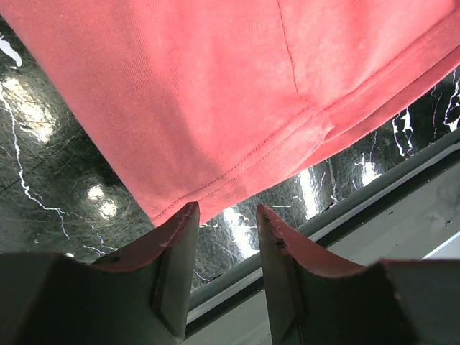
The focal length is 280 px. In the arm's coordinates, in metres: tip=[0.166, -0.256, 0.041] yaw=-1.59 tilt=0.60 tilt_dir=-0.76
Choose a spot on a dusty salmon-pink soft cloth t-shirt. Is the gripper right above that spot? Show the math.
Dusty salmon-pink soft cloth t-shirt: pixel (208, 100)
Spot straight below the gripper: (213, 195)
Offset right in the picture ≈ -0.003 m
Offset up in the picture ≈ 0.056 m
Picture right, in the arm's axes = (cos(yaw), sin(yaw)) = (cos(-1.59), sin(-1.59)) = (-0.019, -1.000)
Picture up, in the arm's axes = (-sin(yaw), cos(yaw)) = (1.000, -0.019)
Move = offset right × picture right + offset up × picture up = -0.003 × (-0.019, -1.000) + 0.056 × (1.000, -0.019) = (0.056, 0.002) m
New position = tip + move = (0.166, -0.256) + (0.056, 0.002) = (0.222, -0.254) m
Length of the move = √(0.056² + 0.002²) = 0.056 m
Lined up (within 0.02 m)? 0.056 ≥ 0.02, so no
